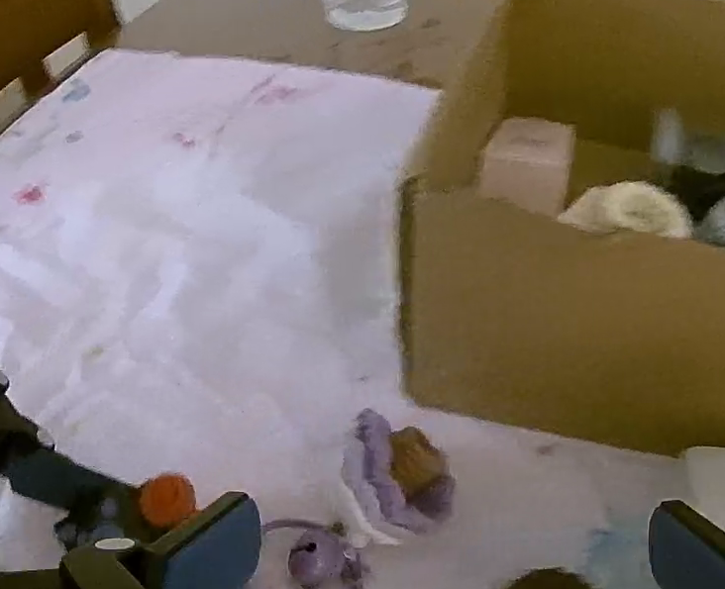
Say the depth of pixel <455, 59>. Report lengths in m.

0.487 metres

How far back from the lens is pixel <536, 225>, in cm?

19.7 centimetres

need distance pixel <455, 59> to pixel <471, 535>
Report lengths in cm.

34.8 centimetres

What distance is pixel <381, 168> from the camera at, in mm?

385 millimetres

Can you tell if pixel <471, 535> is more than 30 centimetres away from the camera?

no

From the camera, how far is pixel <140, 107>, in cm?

44.2 centimetres

